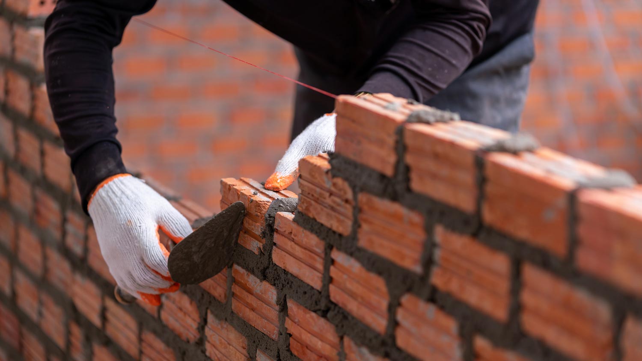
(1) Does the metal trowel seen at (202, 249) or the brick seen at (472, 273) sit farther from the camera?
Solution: the metal trowel
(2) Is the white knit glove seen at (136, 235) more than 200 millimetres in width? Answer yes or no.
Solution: no
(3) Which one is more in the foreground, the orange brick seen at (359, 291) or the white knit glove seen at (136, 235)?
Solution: the orange brick
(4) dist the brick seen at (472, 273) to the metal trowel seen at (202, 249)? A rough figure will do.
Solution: 36 centimetres
